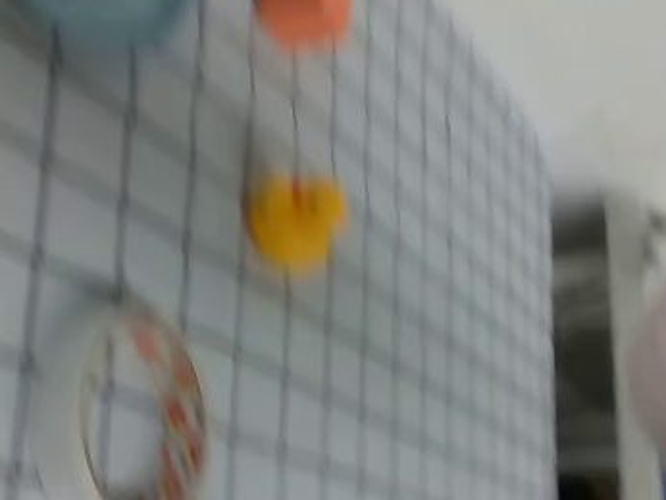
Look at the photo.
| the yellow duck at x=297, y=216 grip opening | 43mm |
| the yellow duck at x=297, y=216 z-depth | 542mm |
